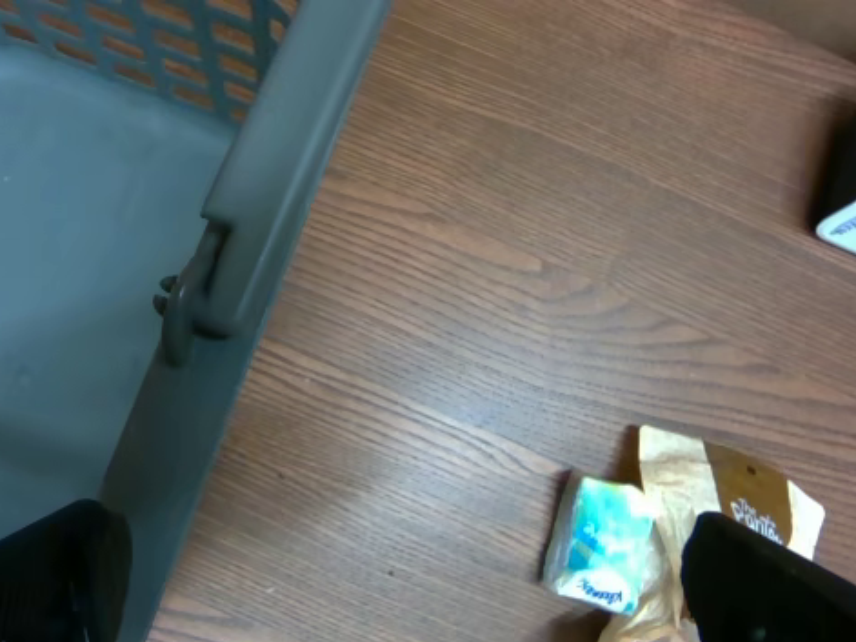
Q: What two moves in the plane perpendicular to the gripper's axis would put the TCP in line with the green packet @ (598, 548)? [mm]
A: Right by 118 mm, down by 198 mm.
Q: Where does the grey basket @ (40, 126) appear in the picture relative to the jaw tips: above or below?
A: Above.
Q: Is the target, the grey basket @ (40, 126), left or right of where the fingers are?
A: Left.
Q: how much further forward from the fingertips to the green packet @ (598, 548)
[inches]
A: 7.3 in.
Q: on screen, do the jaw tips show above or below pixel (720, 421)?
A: Below.
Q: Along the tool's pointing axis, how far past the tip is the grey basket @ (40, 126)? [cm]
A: 32.5 cm.
